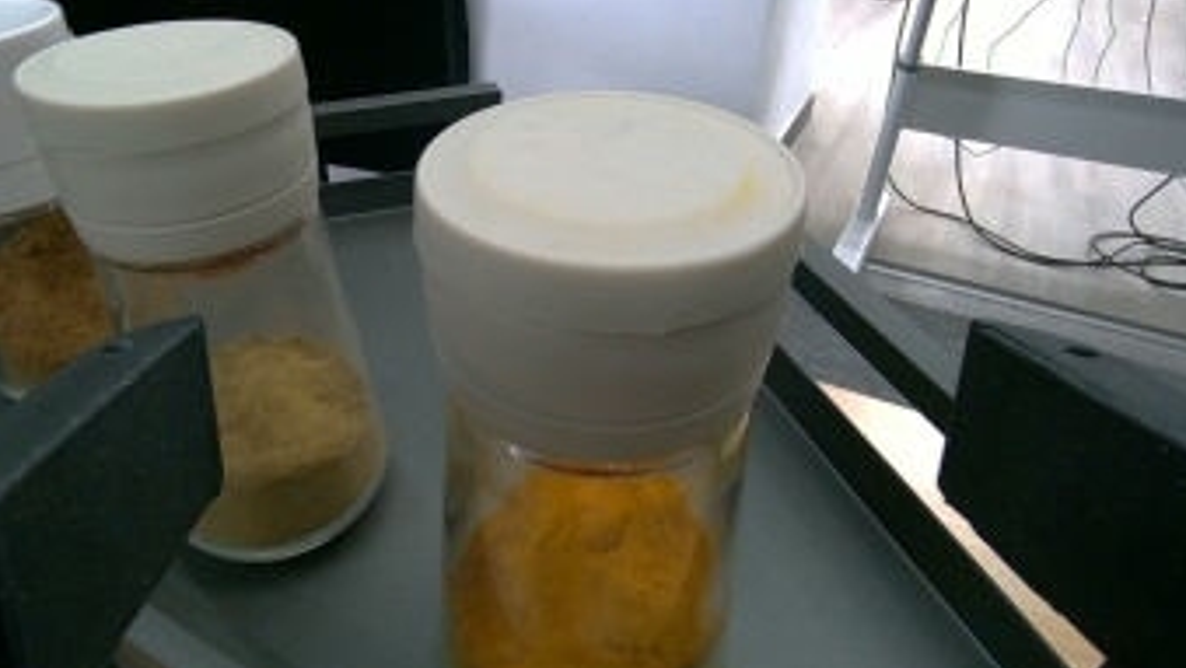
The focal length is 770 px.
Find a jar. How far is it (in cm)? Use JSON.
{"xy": [169, 106], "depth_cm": 13.3}
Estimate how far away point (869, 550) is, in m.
0.197
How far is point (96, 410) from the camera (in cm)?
6.9
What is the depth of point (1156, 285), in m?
1.657
